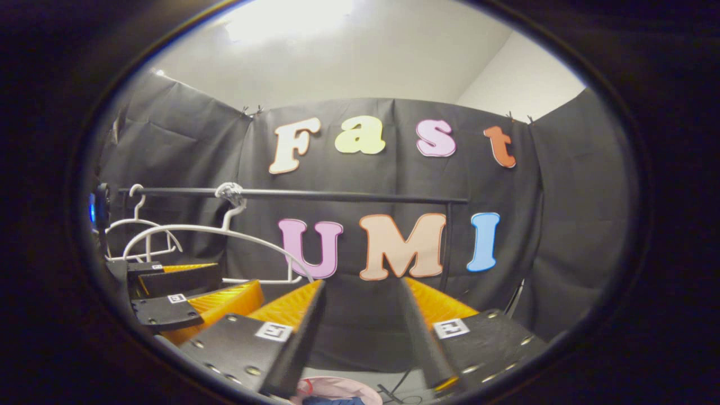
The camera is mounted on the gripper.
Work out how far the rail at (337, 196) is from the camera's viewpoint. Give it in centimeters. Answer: 31.2 centimeters
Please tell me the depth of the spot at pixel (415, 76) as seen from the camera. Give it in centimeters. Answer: 94.8 centimeters
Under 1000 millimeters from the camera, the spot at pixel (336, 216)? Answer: yes
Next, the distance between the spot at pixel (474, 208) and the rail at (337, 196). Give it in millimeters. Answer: 621 millimeters
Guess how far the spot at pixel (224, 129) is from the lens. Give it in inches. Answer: 28.8 inches
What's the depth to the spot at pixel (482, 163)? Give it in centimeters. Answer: 68.3 centimeters
